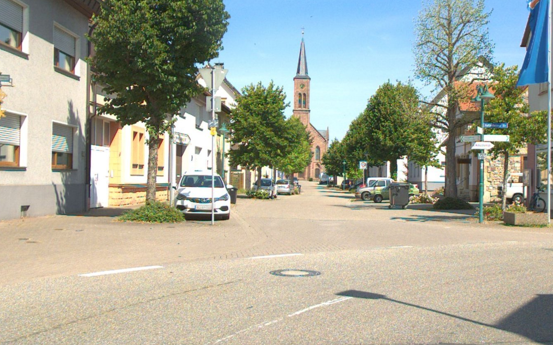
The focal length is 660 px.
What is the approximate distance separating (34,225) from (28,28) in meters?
5.80

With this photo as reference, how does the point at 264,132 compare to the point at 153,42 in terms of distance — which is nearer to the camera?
the point at 153,42

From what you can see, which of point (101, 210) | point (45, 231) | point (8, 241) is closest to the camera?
point (8, 241)

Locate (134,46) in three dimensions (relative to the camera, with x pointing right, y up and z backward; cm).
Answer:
(-384, 326, -1833)

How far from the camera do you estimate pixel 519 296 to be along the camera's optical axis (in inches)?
326

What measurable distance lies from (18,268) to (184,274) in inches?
98.2

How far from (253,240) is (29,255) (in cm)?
505

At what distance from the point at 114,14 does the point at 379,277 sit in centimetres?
1226

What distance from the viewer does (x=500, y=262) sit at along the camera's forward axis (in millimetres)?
11473

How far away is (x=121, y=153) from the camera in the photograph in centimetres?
2844

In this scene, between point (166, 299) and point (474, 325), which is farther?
point (166, 299)

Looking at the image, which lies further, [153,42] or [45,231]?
[153,42]

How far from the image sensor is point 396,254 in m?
12.5

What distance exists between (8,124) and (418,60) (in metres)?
20.9

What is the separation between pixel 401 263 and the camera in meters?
11.2

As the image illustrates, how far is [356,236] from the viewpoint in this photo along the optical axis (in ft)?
53.3

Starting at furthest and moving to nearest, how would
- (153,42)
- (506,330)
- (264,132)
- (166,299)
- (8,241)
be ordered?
(264,132) → (153,42) → (8,241) → (166,299) → (506,330)

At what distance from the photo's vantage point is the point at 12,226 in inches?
679

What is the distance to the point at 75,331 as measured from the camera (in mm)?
6401

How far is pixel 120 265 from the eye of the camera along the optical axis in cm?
1046

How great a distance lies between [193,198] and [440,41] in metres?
17.0

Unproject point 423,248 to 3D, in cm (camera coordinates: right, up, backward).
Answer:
(301, -149, -1346)

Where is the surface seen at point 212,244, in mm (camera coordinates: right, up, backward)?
(-1309, -1431, -13912)
